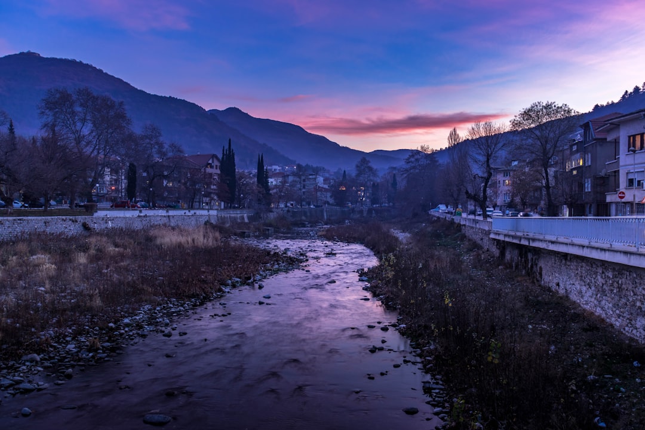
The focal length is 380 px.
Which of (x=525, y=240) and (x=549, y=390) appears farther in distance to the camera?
(x=525, y=240)

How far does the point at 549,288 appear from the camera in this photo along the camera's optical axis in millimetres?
15836

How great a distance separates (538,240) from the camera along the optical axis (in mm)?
16906

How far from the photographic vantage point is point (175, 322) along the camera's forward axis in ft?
48.7

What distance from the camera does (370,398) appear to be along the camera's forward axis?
914 centimetres

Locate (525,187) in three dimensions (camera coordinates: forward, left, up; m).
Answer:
(42.19, -22.27, 2.99)

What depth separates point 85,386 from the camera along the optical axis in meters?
9.36

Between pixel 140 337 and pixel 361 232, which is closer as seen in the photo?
pixel 140 337

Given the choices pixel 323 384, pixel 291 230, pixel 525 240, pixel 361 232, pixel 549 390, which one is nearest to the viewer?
pixel 549 390

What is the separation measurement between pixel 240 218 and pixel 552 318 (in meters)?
58.7

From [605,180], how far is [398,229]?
3203cm

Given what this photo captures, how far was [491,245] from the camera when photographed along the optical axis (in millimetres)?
25797

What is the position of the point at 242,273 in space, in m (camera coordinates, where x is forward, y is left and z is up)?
(24.25, 5.03, -3.71)

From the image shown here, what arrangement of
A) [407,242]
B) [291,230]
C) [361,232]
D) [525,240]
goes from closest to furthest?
[525,240], [407,242], [361,232], [291,230]

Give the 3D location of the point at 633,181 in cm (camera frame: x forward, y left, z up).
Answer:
(3053, -2471, 264)

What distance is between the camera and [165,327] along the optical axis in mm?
14086

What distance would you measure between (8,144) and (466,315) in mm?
38008

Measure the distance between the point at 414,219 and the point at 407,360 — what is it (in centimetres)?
6575

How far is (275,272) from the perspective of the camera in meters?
26.4

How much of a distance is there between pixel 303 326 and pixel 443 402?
708 cm

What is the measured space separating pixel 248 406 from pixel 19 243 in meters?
22.5

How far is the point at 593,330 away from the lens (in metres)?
11.1

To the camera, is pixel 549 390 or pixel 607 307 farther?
pixel 607 307
